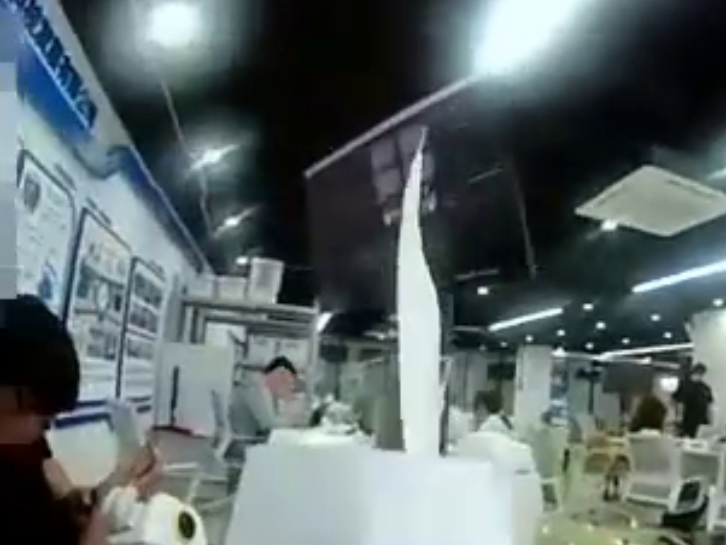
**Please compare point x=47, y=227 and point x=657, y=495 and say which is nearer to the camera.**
point x=47, y=227

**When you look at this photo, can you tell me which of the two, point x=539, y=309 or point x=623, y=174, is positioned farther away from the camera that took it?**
point x=539, y=309

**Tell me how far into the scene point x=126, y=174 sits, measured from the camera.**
305 cm

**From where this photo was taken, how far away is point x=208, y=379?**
438 cm

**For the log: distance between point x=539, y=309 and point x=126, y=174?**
398 cm

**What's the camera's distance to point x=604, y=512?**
364 cm

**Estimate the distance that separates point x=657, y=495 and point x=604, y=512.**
93 cm

